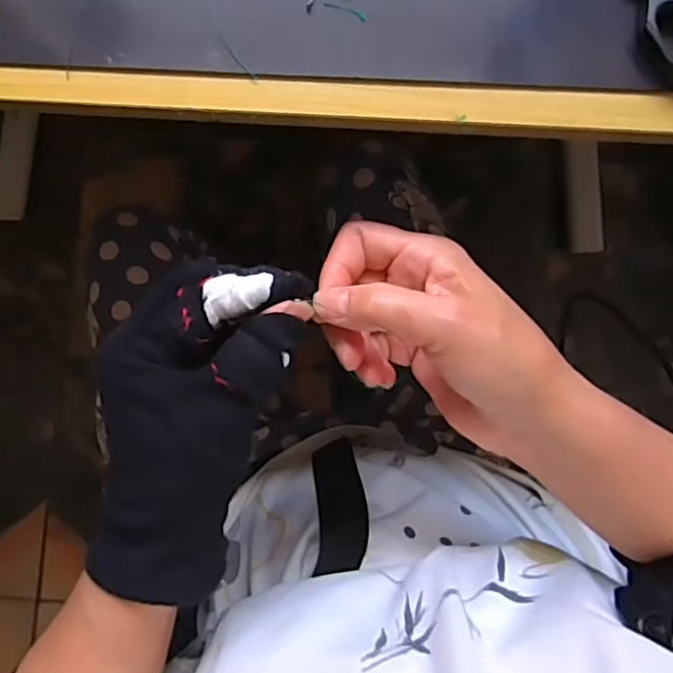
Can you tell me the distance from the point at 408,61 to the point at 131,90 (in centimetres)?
12.1

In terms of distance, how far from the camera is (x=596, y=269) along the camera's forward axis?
109.0 centimetres

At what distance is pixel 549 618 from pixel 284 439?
29.9 cm

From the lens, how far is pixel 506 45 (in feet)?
0.844

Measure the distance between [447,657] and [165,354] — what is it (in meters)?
0.175

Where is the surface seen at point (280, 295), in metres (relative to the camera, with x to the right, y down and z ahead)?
(-0.026, -0.020, 0.274)

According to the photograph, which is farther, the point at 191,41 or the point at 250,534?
the point at 250,534

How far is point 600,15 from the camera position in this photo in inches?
10.04

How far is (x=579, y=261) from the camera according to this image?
1.088 metres

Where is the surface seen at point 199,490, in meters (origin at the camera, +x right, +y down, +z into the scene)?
(-0.060, 0.064, 0.271)

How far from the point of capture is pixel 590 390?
0.289 m

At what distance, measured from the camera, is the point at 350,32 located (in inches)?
9.93

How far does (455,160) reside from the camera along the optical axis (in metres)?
1.042

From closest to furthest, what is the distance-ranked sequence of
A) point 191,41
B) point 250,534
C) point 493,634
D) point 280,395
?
point 191,41 → point 493,634 → point 250,534 → point 280,395

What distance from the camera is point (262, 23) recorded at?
0.816ft

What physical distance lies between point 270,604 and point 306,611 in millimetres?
22

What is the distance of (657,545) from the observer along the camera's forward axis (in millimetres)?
304

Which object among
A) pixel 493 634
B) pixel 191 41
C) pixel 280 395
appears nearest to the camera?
pixel 191 41

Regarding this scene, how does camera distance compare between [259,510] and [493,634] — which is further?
[259,510]

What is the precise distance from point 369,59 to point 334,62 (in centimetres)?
1.5

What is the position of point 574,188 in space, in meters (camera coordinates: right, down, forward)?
(0.410, -0.265, 1.066)

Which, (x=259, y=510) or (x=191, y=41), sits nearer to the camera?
(x=191, y=41)

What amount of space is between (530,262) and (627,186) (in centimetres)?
21.1
